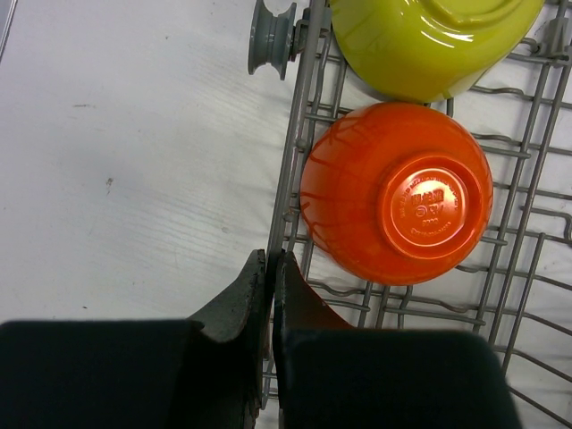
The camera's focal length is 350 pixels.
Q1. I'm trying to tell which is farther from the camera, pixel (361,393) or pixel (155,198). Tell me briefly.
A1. In this photo, of pixel (361,393) and pixel (155,198), the more distant one is pixel (155,198).

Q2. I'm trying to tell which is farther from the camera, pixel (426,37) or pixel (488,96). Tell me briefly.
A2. In this photo, of pixel (426,37) and pixel (488,96), the more distant one is pixel (488,96).

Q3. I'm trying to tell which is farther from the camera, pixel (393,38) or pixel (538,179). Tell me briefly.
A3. In this photo, of pixel (393,38) and pixel (538,179), the more distant one is pixel (538,179).

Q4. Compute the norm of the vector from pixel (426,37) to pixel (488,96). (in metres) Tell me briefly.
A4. Straight-line distance, pixel (426,37) to pixel (488,96): 0.086 m.

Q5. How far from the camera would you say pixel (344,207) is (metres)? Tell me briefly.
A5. The camera sees pixel (344,207) at a depth of 0.164 m.

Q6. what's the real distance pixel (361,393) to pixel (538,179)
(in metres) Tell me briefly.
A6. Measured point to point, pixel (361,393) and pixel (538,179) are 0.250 m apart.

